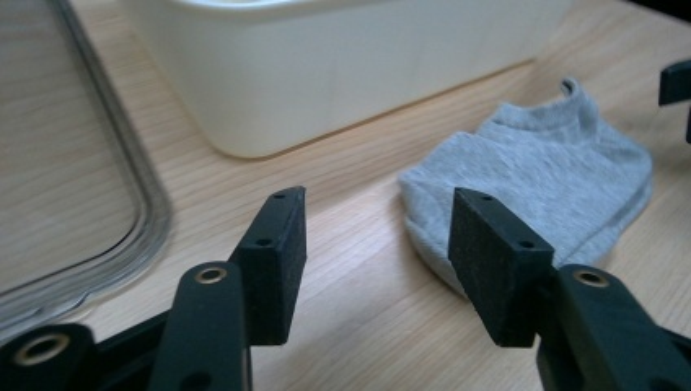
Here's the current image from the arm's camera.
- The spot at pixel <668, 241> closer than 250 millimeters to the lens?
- Yes.
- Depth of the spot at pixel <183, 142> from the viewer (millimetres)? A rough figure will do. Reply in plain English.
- I'd estimate 180 millimeters.
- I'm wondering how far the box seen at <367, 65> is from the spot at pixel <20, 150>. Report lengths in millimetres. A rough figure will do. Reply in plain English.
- Close to 166 millimeters.
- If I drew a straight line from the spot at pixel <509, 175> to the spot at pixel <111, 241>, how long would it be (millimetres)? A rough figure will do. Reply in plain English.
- Straight line: 177 millimeters.
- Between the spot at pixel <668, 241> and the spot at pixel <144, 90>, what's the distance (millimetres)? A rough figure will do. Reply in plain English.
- It comes to 290 millimeters.
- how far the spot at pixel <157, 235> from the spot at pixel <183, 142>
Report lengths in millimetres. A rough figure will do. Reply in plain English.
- Around 59 millimeters.
